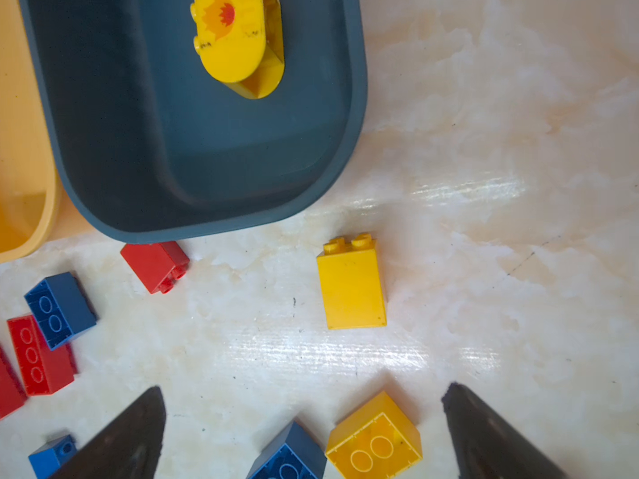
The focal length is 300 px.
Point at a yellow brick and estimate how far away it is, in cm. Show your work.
Location: (373, 443)
Endpoints: (340, 472), (409, 419)
Span in pixels = √((409 - 340)² + (472 - 419)²) = 87 px
Physical span ≈ 5.2 cm
Distance from the camera = focal length × physical span / span in pixels = 300 × 5.2 / 87 = 17.9 cm
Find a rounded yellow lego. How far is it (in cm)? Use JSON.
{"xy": [236, 5], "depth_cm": 15.2}
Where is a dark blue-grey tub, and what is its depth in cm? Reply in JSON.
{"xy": [180, 161], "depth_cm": 20.8}
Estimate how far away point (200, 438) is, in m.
0.238
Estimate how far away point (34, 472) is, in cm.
30.5
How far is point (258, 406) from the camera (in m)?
0.220
